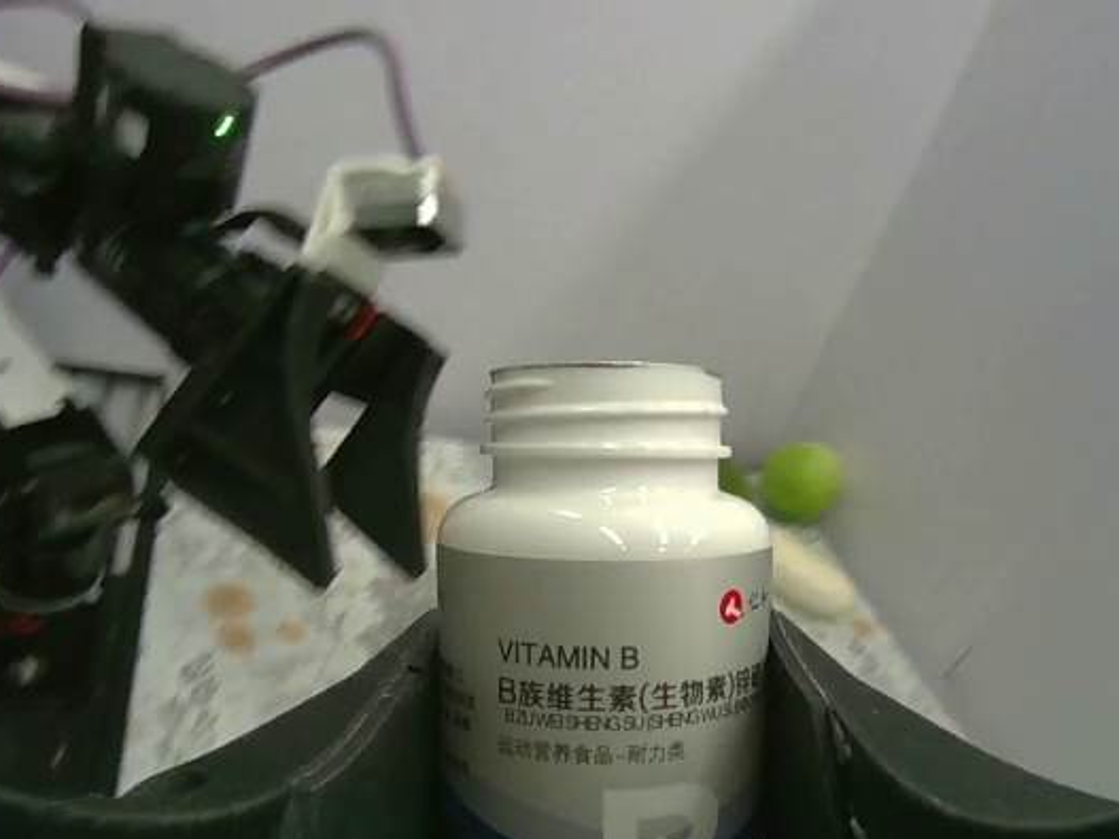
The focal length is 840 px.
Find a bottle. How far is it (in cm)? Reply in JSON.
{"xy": [604, 578], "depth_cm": 10.3}
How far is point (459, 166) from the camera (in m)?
0.786
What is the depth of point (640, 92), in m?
0.799
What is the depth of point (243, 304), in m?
0.356
